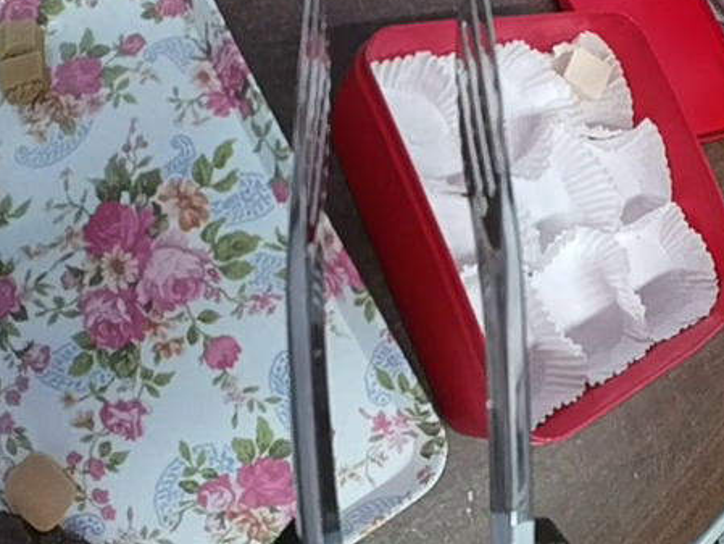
Nearer to camera: the surface at (255,389), or the surface at (549,454)?
=> The surface at (255,389).
closest to cam between the surface at (318,480) and the surface at (579,339)?
=> The surface at (318,480).
By how much does the camera's distance to the surface at (719,18) exceed its distance to the surface at (399,107)? I need it in cm. A rough figure will do.
=> About 13 cm.
Depth of the surface at (468,518) from the viewer? I need it in cm. A rough figure will do.
=> About 24 cm.
Could you tell me how far apart the surface at (255,389) and the surface at (719,18) really are? I need it in cm. A rough figure will do.
=> About 50 cm.
